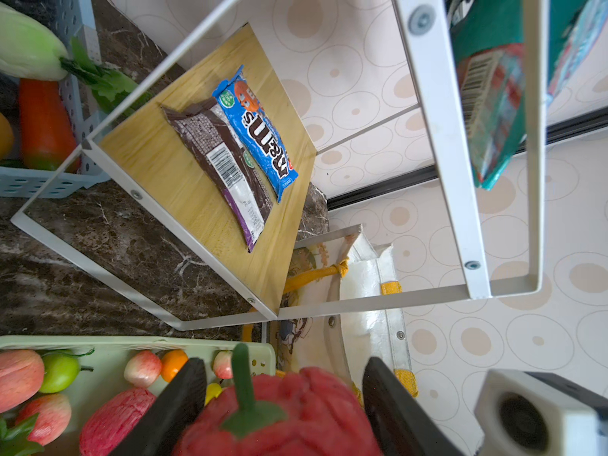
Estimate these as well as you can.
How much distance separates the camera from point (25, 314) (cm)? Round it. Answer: 20 centimeters
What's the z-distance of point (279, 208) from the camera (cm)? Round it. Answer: 30 centimeters
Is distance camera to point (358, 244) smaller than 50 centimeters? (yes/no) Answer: yes
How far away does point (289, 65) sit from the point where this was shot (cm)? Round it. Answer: 48 centimeters
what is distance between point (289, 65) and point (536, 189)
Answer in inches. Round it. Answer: 18 inches
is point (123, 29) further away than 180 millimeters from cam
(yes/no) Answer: yes
